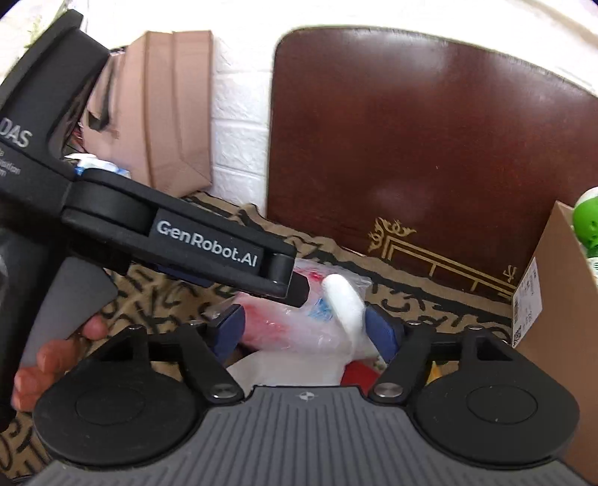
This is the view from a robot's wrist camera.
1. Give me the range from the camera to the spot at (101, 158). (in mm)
I'd estimate 391 mm.
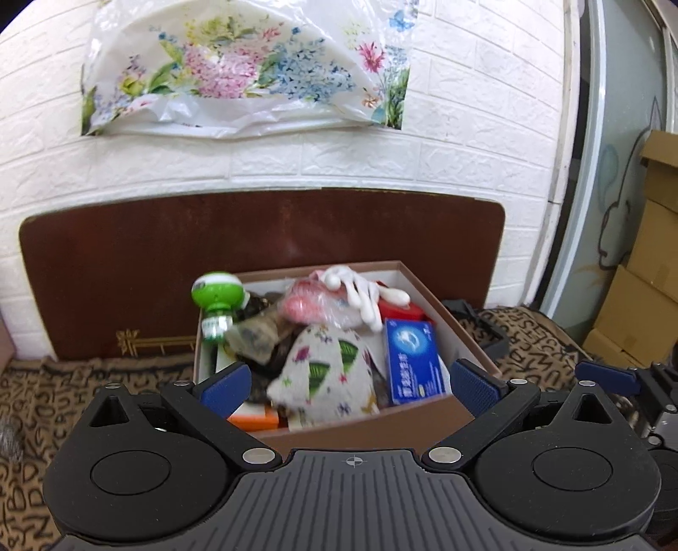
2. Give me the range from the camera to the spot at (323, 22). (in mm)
I'd estimate 278 mm.
